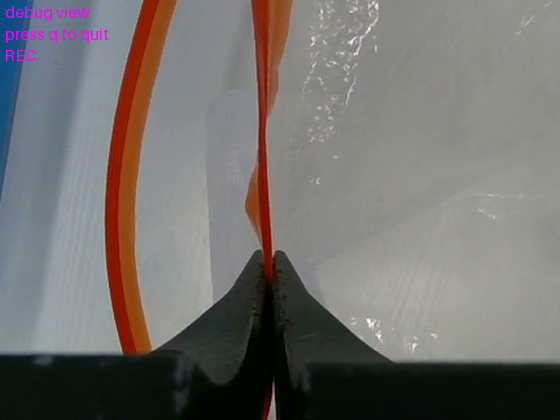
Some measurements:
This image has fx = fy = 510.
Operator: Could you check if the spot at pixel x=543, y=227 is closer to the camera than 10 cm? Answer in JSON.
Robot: {"result": false}
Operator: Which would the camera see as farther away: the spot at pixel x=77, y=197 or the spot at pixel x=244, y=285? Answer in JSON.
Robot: {"result": "spot at pixel x=77, y=197"}
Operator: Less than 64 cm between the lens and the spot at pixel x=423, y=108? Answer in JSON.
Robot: {"result": true}
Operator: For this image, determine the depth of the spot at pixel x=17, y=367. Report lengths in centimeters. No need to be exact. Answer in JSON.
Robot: {"result_cm": 3}
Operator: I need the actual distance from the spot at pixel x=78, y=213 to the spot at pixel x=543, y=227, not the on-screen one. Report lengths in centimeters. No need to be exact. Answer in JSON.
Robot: {"result_cm": 27}
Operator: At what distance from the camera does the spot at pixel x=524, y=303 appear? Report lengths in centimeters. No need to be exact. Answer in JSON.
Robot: {"result_cm": 29}
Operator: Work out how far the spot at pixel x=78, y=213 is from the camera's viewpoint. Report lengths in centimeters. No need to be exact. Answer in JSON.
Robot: {"result_cm": 30}
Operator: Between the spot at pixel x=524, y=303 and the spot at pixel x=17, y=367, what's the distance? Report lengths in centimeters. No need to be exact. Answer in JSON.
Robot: {"result_cm": 30}
